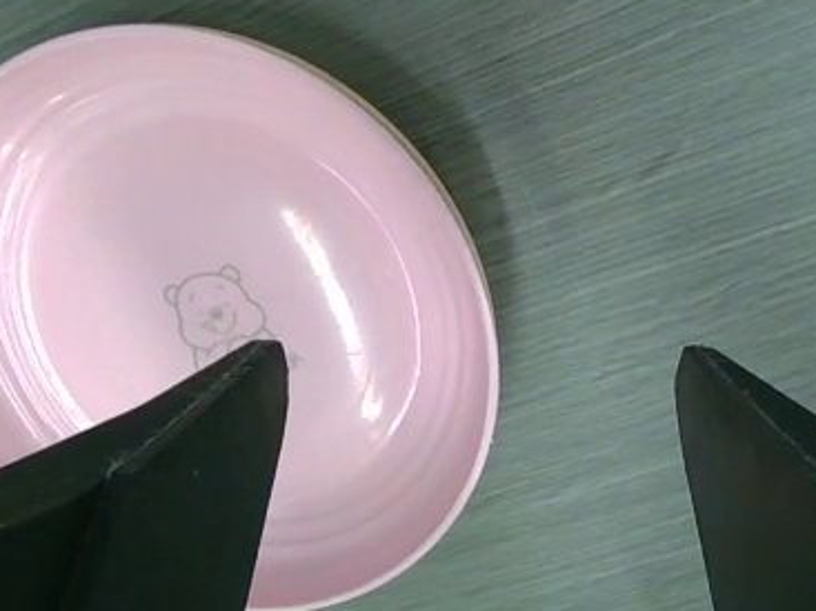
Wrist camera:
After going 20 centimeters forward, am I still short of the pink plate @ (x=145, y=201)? no
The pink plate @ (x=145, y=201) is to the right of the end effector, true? no
